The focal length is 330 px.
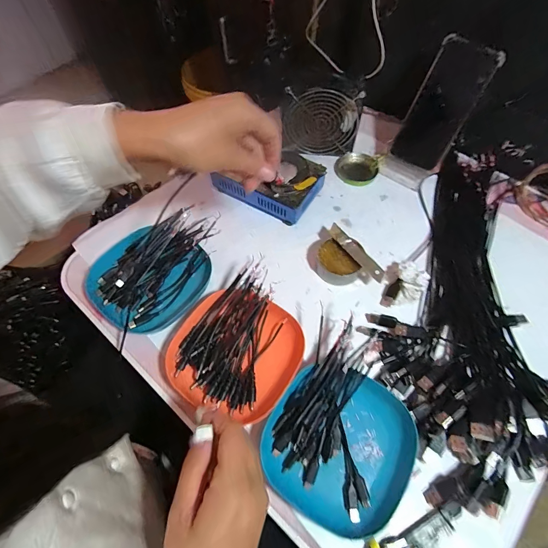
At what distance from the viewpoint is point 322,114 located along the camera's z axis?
494 millimetres

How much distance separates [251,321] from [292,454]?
14.7cm

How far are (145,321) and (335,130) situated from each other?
39.6cm

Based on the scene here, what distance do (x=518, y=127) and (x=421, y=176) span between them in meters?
0.142

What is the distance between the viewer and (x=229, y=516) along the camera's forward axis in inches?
8.87

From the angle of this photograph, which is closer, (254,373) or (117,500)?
(117,500)

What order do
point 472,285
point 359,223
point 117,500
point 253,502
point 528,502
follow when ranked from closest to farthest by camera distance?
point 253,502
point 117,500
point 528,502
point 472,285
point 359,223

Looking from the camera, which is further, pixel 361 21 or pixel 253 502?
pixel 361 21

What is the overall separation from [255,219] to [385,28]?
0.358 m

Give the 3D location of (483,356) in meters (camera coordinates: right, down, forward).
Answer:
(0.234, 0.092, 0.375)

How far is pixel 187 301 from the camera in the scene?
42.9cm

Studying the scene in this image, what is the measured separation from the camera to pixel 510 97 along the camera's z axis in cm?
46.5

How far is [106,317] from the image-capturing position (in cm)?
41.9

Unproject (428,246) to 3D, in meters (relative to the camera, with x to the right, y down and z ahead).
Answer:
(0.214, -0.038, 0.463)

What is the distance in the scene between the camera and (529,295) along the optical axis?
0.433 metres

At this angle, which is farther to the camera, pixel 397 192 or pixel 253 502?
pixel 397 192

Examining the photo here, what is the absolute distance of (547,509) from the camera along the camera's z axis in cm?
77.5

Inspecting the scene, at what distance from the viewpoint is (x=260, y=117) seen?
29.8 centimetres

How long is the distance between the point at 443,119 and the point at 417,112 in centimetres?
3.9

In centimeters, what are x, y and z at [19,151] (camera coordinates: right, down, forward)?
(-19.6, -9.5, 25.8)

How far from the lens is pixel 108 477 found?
0.288 meters

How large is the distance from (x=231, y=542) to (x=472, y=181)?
0.547 meters

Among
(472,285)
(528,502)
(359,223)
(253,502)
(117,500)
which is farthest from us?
(359,223)
